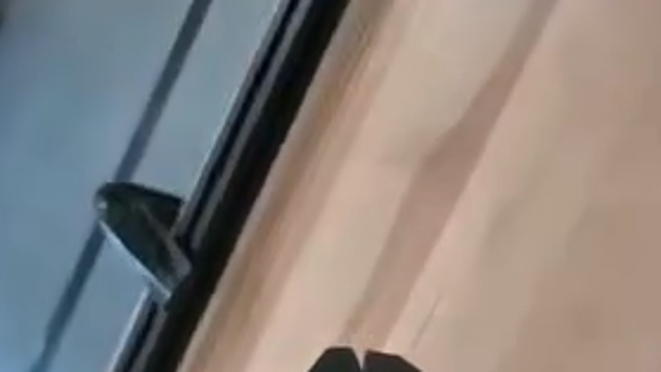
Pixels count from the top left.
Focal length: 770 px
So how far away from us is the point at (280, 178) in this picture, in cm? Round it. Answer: about 34 cm
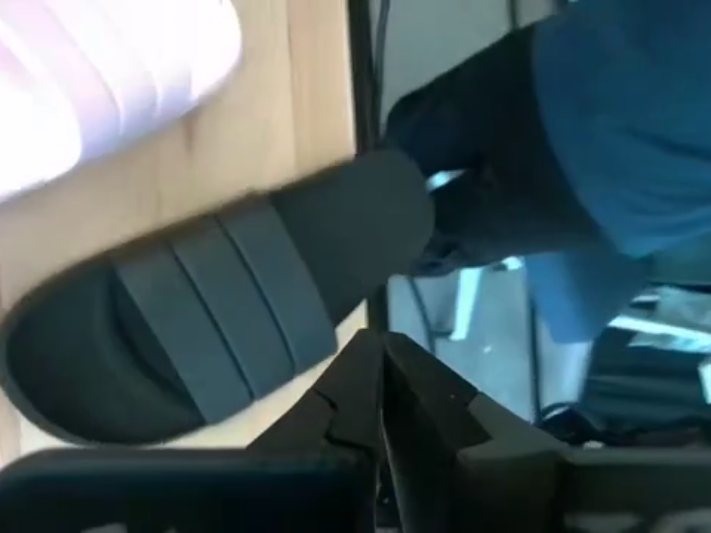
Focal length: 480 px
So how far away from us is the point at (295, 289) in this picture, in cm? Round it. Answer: about 23 cm
